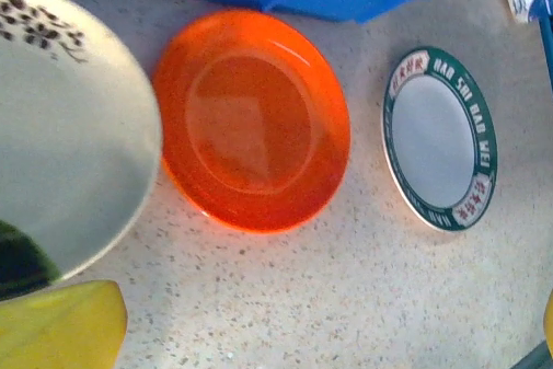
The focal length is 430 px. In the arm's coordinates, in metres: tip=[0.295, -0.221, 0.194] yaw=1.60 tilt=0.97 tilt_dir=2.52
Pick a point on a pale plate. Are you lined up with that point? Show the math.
Pale plate: pixel (54, 173)
Spot straight below the gripper: (111, 274)
Gap right in the picture ≈ -0.035 m
Gap up in the picture ≈ 0.051 m
Picture right, in the arm's axes = (cos(yaw), sin(yaw)) = (cos(1.60), sin(1.60)) = (-0.029, 1.000)
Picture up, in the arm's axes = (-sin(yaw), cos(yaw)) = (-1.000, -0.029)
Move = gap right * picture right + gap up * picture up = -0.035 * (-0.029, 1.000) + 0.051 * (-1.000, -0.029) = (-0.050, -0.036) m
Goal = tip + move = (0.295, -0.221) + (-0.050, -0.036) = (0.245, -0.257) m
Distance to move = sqrt((-0.050)^2 + (-0.036)^2) = 0.062 m
Lined up (within 0.02 m)? 0.062 >= 0.02, so no
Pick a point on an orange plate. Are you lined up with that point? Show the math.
Orange plate: pixel (251, 120)
Spot straight below the gripper: (111, 274)
Gap right in the picture ≈ 0.076 m
Gap up in the picture ≈ 0.102 m
Picture right, in the arm's axes = (cos(yaw), sin(yaw)) = (cos(1.60), sin(1.60)) = (-0.029, 1.000)
Picture up, in the arm's axes = (-sin(yaw), cos(yaw)) = (-1.000, -0.029)
Move = gap right * picture right + gap up * picture up = 0.076 * (-0.029, 1.000) + 0.102 * (-1.000, -0.029) = (-0.104, 0.073) m
Goal = tip + move = (0.295, -0.221) + (-0.104, 0.073) = (0.191, -0.148) m
Distance to move = sqrt((-0.104)^2 + 0.073^2) = 0.127 m
Lined up (within 0.02 m)? 0.127 >= 0.02, so no
